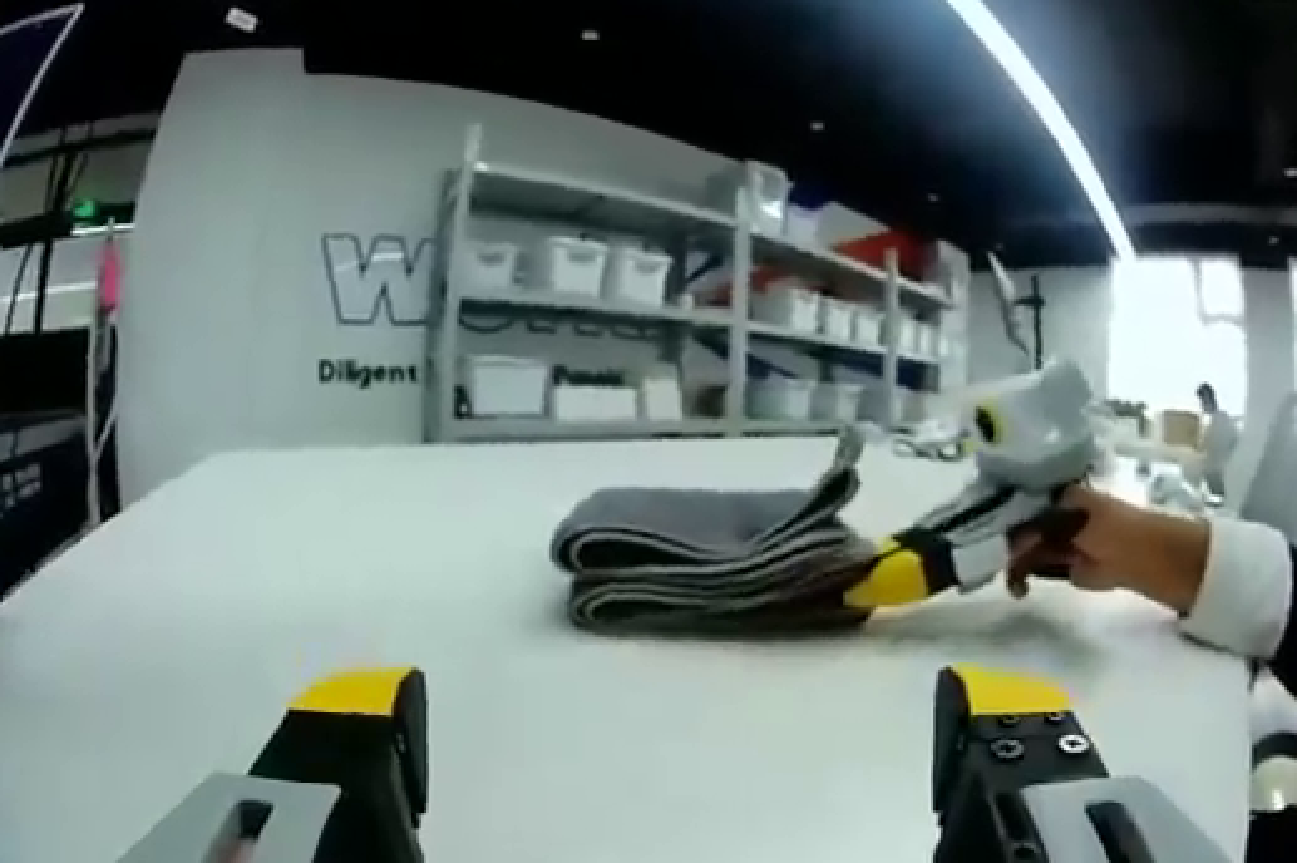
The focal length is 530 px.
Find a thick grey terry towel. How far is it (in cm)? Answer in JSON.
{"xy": [681, 560], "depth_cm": 28.8}
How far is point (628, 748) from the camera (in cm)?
17.7
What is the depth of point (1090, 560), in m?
0.252
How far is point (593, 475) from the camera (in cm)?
77.8
